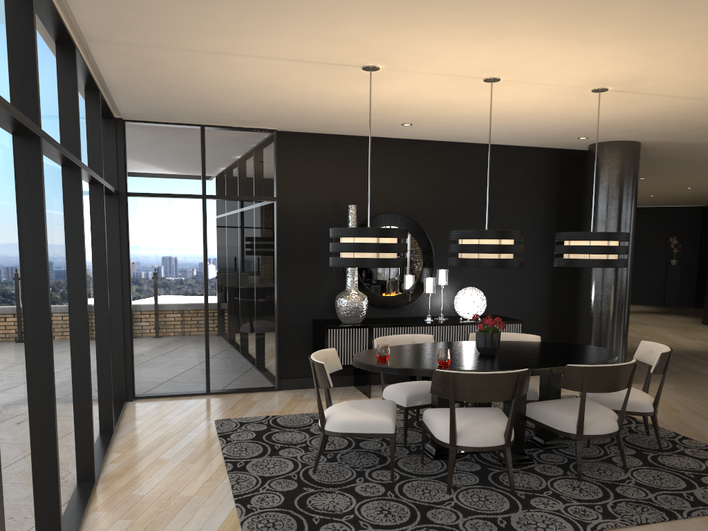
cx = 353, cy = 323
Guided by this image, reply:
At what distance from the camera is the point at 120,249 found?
19.3ft

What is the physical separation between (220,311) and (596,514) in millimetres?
4139

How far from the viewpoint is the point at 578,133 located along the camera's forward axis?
632 cm

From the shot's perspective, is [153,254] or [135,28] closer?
[135,28]

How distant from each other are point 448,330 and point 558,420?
2387mm

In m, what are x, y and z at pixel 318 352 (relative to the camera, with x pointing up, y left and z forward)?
(-0.20, 0.26, 4.38)

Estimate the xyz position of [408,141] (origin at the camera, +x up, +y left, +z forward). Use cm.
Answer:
(200, -60, 670)

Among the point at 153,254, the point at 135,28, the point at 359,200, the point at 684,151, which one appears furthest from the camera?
the point at 684,151

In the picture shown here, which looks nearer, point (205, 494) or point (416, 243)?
point (205, 494)

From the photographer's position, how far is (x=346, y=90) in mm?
4650

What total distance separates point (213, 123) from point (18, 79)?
3.57 m

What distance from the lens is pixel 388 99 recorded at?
4.94 meters

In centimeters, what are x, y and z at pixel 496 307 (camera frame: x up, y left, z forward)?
(20, -169, 725)

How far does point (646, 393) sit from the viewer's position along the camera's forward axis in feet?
16.0

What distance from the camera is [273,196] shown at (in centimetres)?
635

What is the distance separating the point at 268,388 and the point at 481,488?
125 inches

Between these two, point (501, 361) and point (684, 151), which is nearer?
point (501, 361)

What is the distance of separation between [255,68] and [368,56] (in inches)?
31.9

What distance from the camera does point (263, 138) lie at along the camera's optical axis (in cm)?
625

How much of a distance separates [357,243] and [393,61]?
119 centimetres

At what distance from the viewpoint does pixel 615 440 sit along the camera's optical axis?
493cm

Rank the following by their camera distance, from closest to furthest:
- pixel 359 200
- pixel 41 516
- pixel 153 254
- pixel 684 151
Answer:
pixel 41 516
pixel 153 254
pixel 359 200
pixel 684 151

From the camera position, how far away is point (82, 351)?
3.82 metres
